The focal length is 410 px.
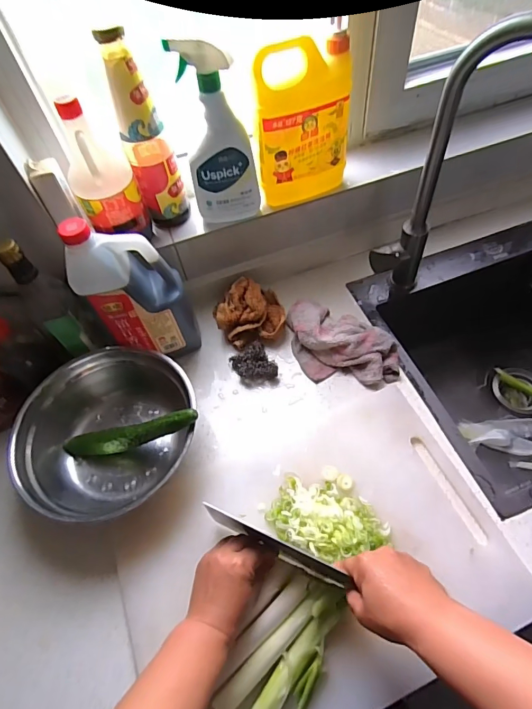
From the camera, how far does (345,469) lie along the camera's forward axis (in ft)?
1.913

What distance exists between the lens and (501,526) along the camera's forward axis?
1.757ft

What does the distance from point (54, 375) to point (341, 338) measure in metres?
0.447

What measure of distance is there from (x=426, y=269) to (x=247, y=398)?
44.0 cm

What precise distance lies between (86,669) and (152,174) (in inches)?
26.48

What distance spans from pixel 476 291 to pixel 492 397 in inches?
11.73

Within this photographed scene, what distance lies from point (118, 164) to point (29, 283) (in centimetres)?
20.7

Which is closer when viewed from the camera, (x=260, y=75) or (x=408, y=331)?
(x=260, y=75)

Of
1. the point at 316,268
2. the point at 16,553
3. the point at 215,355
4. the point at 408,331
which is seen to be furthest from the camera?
the point at 408,331

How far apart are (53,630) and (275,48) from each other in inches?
31.60

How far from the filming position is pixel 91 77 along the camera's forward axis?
0.632 meters

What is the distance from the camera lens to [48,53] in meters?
0.587

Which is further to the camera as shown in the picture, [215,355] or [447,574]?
[215,355]

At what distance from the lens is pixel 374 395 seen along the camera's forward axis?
64.8 centimetres

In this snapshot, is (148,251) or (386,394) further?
(386,394)

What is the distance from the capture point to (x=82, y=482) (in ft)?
2.031

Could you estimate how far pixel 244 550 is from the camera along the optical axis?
46.7cm

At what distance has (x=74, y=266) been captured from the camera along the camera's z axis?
0.547 meters

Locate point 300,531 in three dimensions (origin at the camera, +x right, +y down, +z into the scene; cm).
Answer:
(4.4, 22.6, 52.1)

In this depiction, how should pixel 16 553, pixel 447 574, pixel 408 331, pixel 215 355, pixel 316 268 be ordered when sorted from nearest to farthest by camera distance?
1. pixel 447 574
2. pixel 16 553
3. pixel 215 355
4. pixel 316 268
5. pixel 408 331

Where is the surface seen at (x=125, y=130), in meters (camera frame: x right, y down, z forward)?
(-0.196, -0.313, 0.571)

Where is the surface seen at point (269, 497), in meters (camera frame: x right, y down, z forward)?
(0.005, 0.198, 0.566)

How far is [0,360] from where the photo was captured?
2.034ft
